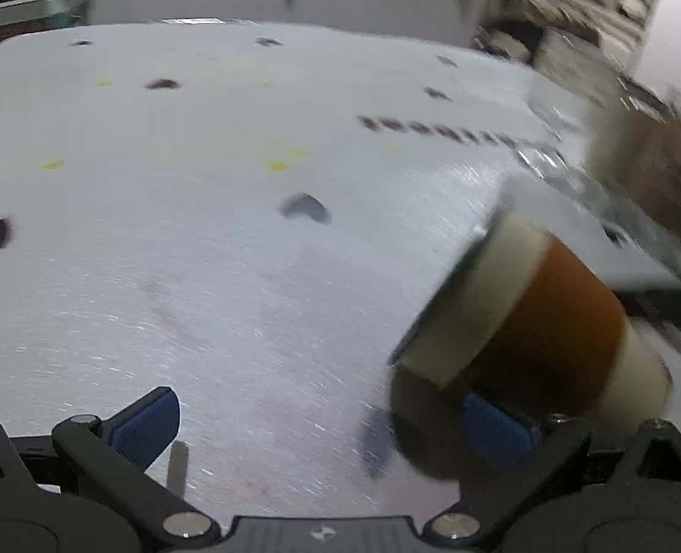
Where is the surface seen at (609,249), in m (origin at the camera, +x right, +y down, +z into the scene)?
(0.210, -0.022, 0.309)

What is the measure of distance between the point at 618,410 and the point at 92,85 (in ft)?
1.559

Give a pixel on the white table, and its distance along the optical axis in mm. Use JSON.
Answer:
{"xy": [139, 306], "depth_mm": 196}

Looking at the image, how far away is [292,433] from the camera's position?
0.545ft

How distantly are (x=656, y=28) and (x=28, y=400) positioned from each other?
7.856ft

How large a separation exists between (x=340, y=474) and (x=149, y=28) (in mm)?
621

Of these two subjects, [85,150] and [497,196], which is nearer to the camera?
[85,150]

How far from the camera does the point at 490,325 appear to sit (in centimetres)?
13.4

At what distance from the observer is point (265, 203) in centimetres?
26.8

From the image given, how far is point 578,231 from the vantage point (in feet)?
1.035

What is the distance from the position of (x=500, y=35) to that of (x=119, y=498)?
1.490m

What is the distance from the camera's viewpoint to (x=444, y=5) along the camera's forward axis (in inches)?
45.06

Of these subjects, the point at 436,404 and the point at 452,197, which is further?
the point at 452,197

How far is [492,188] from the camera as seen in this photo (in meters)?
0.333

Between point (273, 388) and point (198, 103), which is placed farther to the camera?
point (198, 103)

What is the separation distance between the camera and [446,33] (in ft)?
3.970

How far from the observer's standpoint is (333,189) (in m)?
0.291

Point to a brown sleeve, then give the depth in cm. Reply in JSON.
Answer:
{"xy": [542, 329], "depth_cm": 13.3}

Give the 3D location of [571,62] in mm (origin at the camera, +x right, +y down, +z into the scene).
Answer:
(187, -172, 302)
